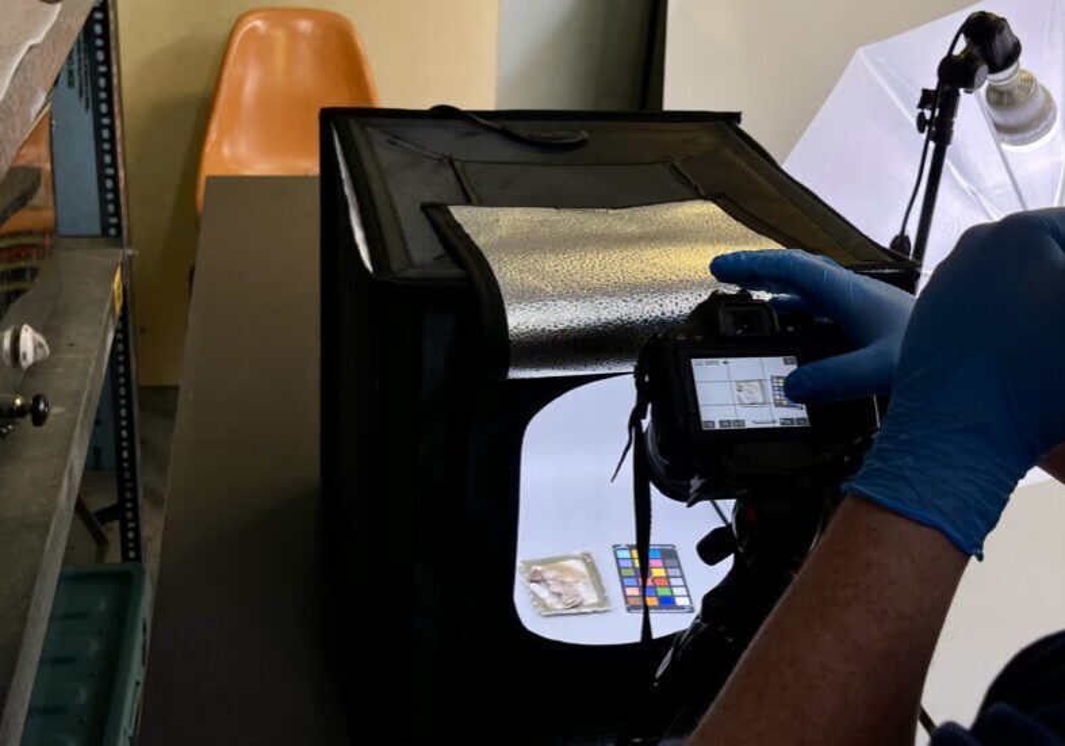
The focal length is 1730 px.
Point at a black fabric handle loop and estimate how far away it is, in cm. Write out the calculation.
Position in the image: (524, 133)
Edge pixels: (432, 110), (583, 144)
Apparent span = √((583 - 432)² + (144 - 110)²) = 155 px
Real span ≈ 16.4 cm
Distance = focal length × real span / apparent span = 1730 × 16.4 / 155 = 183.0 cm
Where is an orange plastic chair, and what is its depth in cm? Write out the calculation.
Position in the image: (280, 92)
Edge pixels: (196, 209), (340, 16)
Apparent span = √((340 - 196)² + (209 - 16)²) = 241 px
Real span ≈ 56.9 cm
Distance = focal length × real span / apparent span = 1730 × 56.9 / 241 = 408.5 cm
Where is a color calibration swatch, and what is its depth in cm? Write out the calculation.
Position in the image: (656, 580)
Edge pixels: (615, 549), (694, 609)
Apparent span = √((694 - 615)² + (609 - 549)²) = 99 px
Real span ≈ 10.3 cm
Distance = focal length × real span / apparent span = 1730 × 10.3 / 99 = 180.0 cm
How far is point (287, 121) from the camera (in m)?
4.15
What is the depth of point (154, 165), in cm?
409.8
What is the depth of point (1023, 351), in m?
1.35
